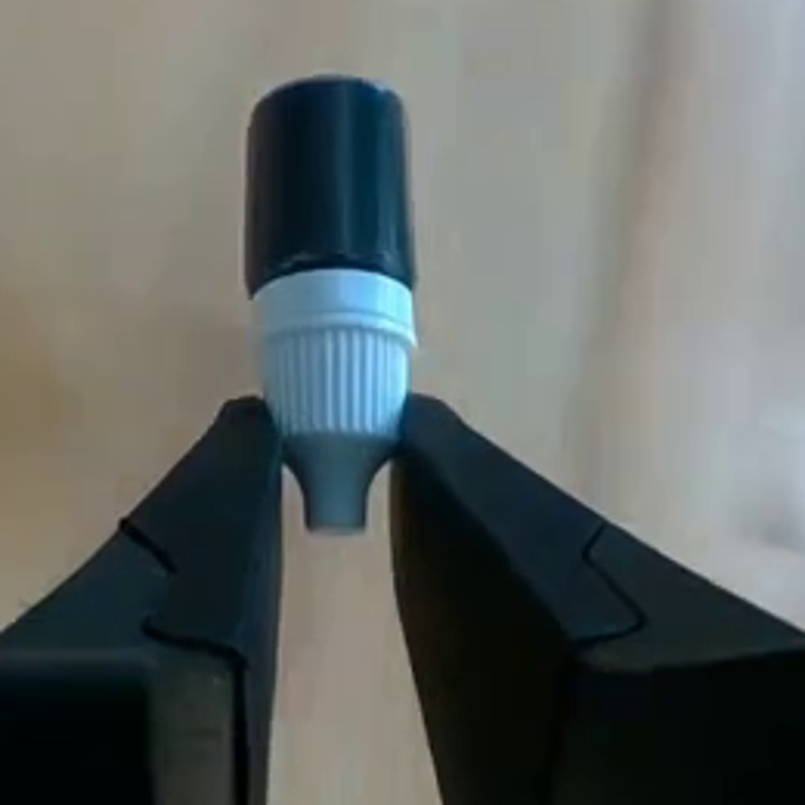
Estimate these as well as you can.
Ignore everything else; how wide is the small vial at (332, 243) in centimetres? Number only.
1.6

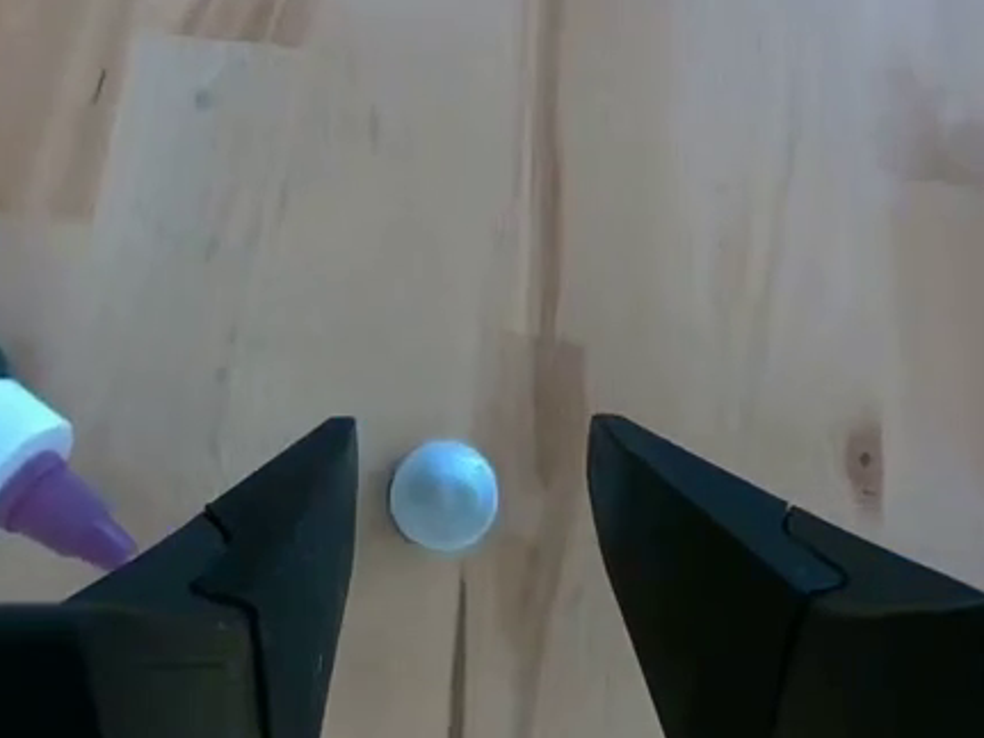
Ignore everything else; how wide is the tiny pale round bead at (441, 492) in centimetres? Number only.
2.2

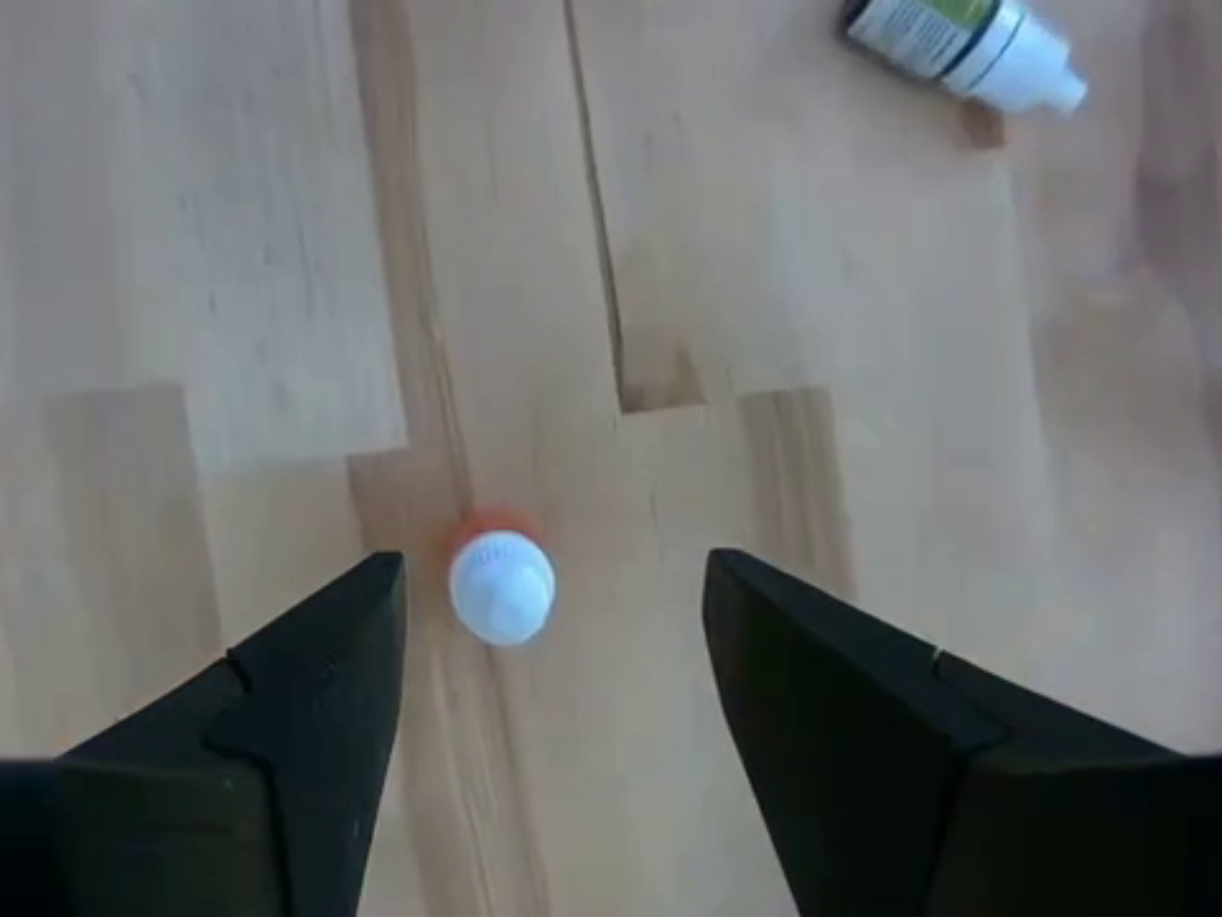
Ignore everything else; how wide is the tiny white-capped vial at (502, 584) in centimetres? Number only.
1.7

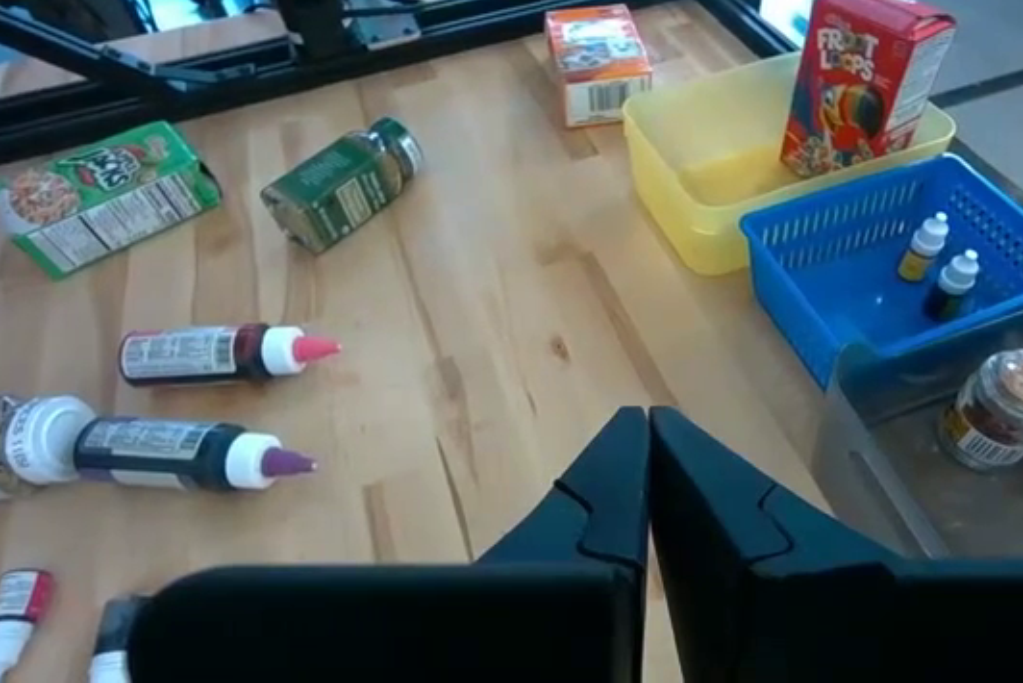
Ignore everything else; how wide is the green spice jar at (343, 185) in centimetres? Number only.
5.5

